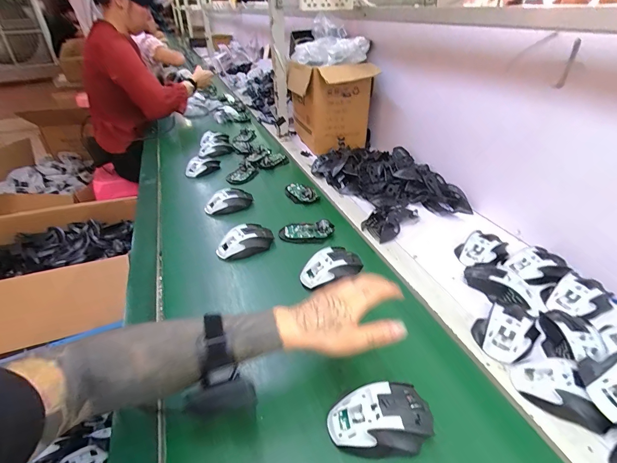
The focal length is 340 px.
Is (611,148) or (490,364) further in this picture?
(611,148)

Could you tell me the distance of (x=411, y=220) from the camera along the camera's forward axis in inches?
29.98

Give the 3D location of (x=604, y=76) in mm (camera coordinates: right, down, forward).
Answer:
(462, -242, 528)

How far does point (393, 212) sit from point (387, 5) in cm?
76.5

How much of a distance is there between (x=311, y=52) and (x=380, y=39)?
0.710 ft

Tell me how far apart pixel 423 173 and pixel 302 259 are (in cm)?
42.4

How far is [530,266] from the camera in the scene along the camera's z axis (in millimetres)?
593

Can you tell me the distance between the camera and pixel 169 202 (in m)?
0.93

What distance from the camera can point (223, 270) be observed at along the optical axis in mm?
647

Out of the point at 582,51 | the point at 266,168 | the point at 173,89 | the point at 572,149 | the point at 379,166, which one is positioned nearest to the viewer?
the point at 582,51

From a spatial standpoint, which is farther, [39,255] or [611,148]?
[39,255]

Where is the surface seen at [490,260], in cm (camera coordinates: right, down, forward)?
(33.7, 5.4, 62.6)

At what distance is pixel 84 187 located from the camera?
5.517 feet

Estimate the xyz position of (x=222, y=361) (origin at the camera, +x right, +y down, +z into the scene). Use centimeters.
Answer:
(-9.2, 13.8, 36.1)

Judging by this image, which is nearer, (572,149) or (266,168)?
(572,149)

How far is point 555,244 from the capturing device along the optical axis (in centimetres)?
63.9

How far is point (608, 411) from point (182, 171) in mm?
989

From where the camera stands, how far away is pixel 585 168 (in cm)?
59.0

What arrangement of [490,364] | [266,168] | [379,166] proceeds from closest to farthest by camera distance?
1. [490,364]
2. [379,166]
3. [266,168]

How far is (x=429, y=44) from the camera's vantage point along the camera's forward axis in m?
0.99

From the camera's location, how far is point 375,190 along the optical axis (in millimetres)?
844

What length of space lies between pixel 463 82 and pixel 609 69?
47.4 centimetres

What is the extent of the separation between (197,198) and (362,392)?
71.3cm
